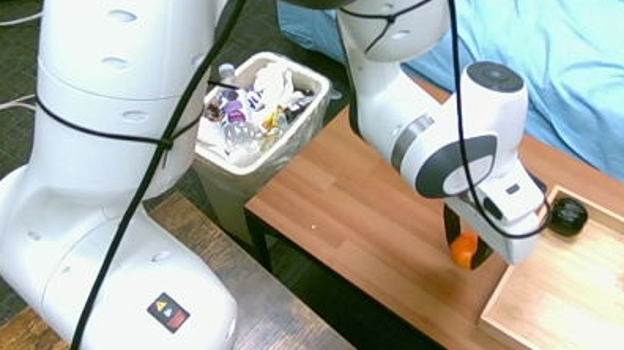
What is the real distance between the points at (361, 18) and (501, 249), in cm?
43.8
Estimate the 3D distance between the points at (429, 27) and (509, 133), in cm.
27.1
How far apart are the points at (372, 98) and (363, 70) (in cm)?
5.9
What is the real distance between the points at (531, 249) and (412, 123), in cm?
25.3
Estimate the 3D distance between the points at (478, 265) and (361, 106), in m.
0.34
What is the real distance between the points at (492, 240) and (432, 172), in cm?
20.8
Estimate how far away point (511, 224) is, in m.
0.77
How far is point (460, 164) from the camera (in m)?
0.68
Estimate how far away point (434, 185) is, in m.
0.69
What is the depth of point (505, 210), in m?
0.76
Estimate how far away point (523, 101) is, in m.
0.72
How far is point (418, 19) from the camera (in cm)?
50.8
